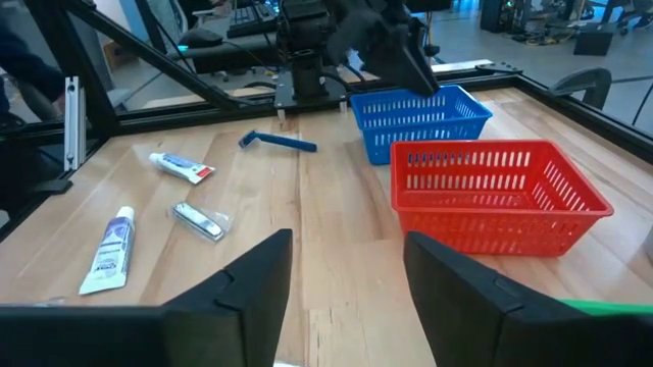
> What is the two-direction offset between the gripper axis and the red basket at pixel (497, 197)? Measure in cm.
Go 16.6 cm to the right and 7.5 cm down.
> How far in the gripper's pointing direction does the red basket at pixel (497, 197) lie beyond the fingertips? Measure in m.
Close to 0.216 m.
